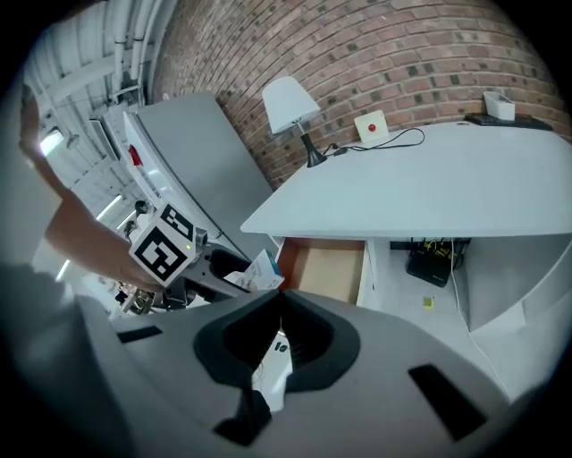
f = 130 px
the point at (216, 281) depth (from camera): 17.0 centimeters
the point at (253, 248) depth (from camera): 85.2 centimeters
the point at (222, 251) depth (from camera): 24.0 centimeters
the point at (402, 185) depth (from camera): 18.3 centimeters
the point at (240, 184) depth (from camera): 80.7 centimeters
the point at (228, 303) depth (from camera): 7.2 centimeters
